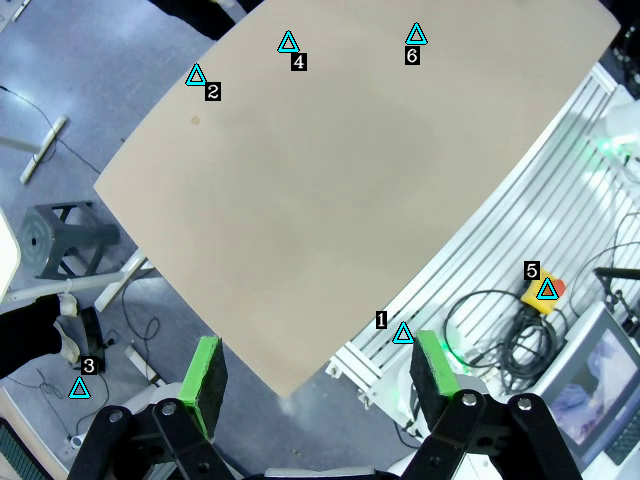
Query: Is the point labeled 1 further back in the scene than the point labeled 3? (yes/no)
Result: no
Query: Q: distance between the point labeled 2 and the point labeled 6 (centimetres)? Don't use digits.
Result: forty-five centimetres
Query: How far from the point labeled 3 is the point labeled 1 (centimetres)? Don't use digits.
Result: one hundred ninety-three centimetres
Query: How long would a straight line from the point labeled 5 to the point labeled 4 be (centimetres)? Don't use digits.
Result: seventy-two centimetres
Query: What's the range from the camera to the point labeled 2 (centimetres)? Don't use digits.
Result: sixty-five centimetres
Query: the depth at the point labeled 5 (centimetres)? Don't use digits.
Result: sixty-four centimetres
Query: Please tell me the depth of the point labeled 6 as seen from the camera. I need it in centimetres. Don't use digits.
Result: sixty-one centimetres
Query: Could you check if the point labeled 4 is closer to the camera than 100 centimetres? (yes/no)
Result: yes
